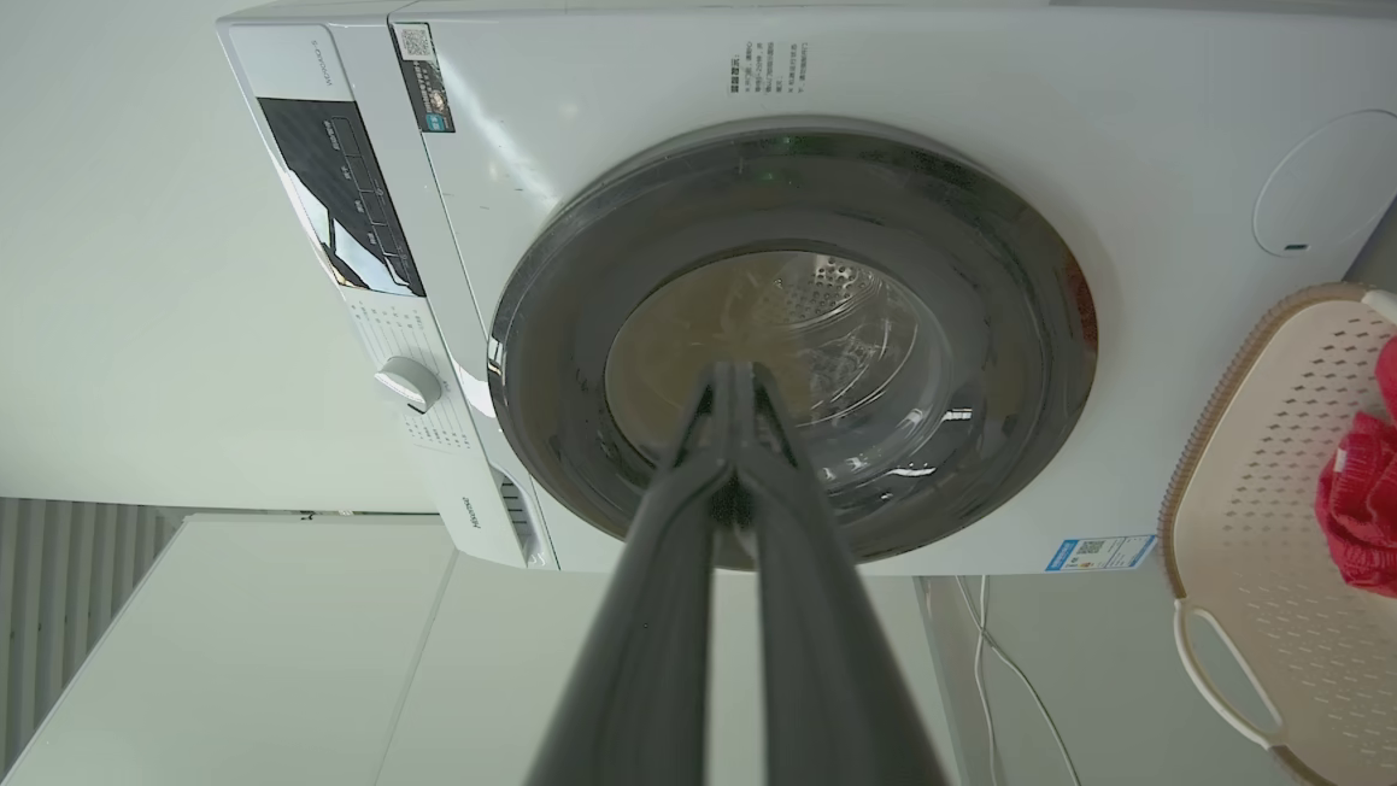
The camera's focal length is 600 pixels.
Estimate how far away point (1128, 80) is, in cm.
37.0
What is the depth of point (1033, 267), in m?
0.409
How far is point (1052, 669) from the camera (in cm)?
98.5
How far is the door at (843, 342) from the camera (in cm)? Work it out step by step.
Actual span ≈ 45.6 cm
Opposite edges: (497, 308), (1093, 367)
Span in pixels = sqrt((1093 - 497)^2 + (367 - 308)^2) = 599 px
Distance = focal length * actual span / span in pixels = 600 * 45.6 / 599 = 45.7 cm
